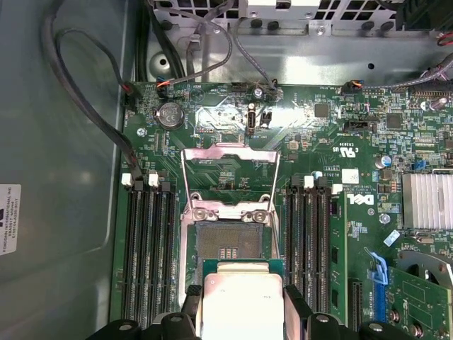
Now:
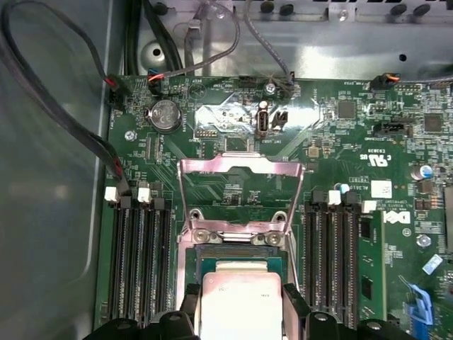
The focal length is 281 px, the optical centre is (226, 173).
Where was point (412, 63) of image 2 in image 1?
[379, 71]
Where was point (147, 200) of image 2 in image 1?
[156, 184]
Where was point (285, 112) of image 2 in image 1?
[270, 112]
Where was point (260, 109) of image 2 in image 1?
[248, 110]
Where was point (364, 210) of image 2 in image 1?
[333, 192]
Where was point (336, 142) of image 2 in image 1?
[313, 137]
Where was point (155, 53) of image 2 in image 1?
[161, 63]
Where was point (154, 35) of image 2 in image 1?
[161, 47]
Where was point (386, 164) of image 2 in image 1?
[354, 155]
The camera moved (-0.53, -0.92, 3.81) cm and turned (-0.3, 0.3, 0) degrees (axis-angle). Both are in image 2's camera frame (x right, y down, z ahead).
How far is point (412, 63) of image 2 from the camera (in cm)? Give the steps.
In image 1: (379, 71)
Lens distortion: small
Without the rotation = (379, 71) rotated by (0.3, -0.3, 0) degrees = (377, 70)
Disparity in x = 377 − 412 = -35 px
Pixels from centre = 377 − 226 = 151 px
Depth = (focal length × move right − pixels from centre × move ahead) ÷ disparity = (281 × (-0.53) − 151 × 3.81) ÷ (-35) = (-148.93 − 575.31) ÷ (-35) = -724.24 ÷ (-35) = 20.7 cm
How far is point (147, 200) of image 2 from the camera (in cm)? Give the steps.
In image 1: (156, 184)
Lens distortion: small
Without the rotation = (156, 184) rotated by (0.3, -0.3, 0) degrees = (154, 183)
Disparity in y = 183 − 200 = -17 px
Pixels from centre = 183 − 173 = 10 px
Depth = (focal length × move down − pixels from centre × move ahead) ÷ disparity = (281 × (-0.92) − 10 × 3.81) ÷ (-17) = (-258.52 − 38.1) ÷ (-17) = -296.62 ÷ (-17) = 17.4 cm
